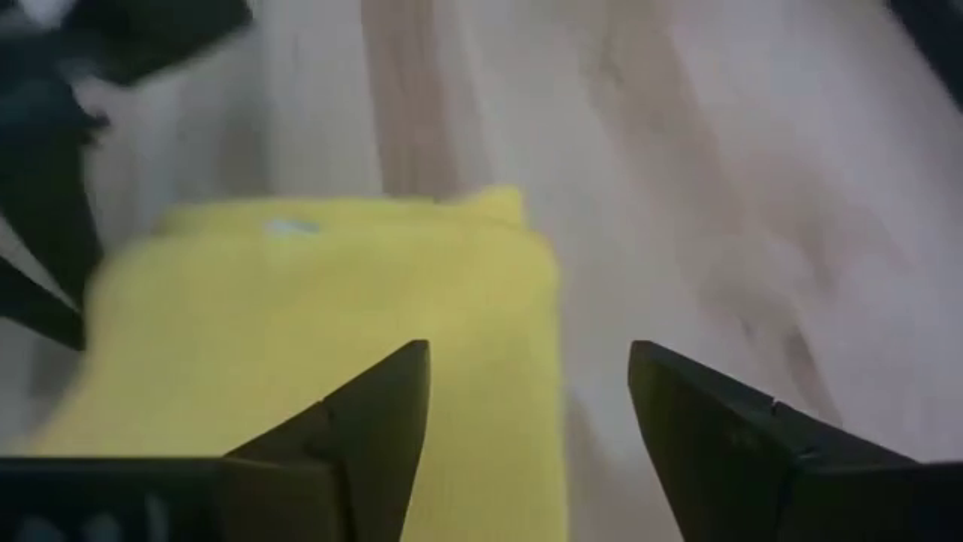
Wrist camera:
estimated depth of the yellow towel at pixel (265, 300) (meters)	0.150
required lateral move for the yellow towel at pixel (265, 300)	left
